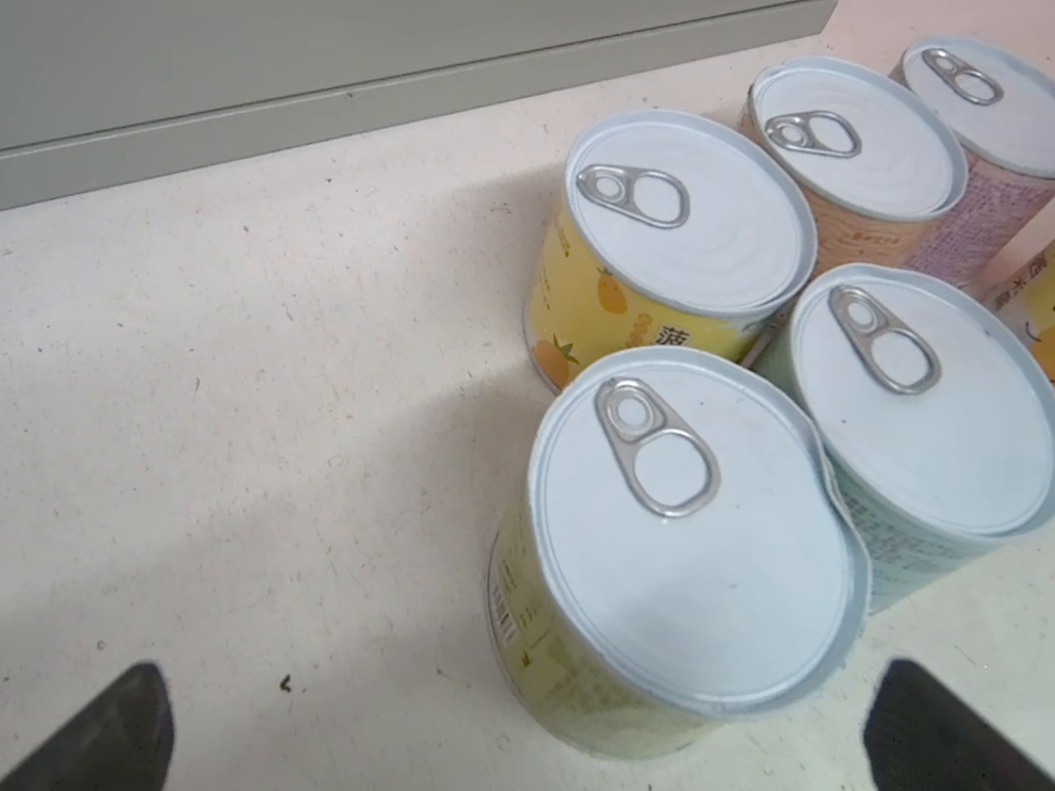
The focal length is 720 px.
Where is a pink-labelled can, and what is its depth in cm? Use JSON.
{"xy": [1020, 128], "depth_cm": 26.4}
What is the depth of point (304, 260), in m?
0.24
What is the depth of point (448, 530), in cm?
20.1
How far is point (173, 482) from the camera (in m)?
0.20
